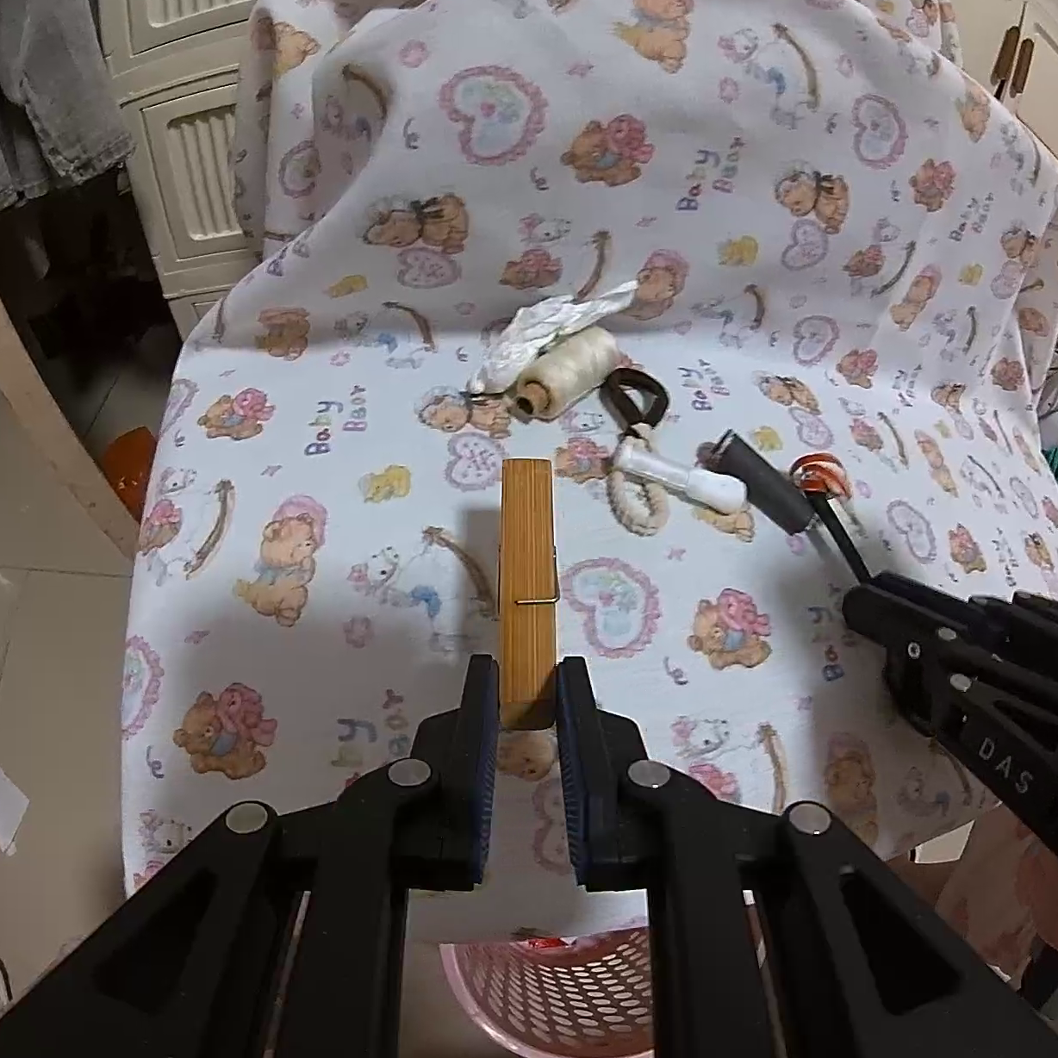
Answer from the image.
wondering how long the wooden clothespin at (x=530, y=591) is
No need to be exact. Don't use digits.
seven centimetres
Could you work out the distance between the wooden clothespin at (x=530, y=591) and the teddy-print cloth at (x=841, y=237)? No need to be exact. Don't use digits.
twenty-two centimetres
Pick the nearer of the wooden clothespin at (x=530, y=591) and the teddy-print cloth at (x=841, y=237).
the wooden clothespin
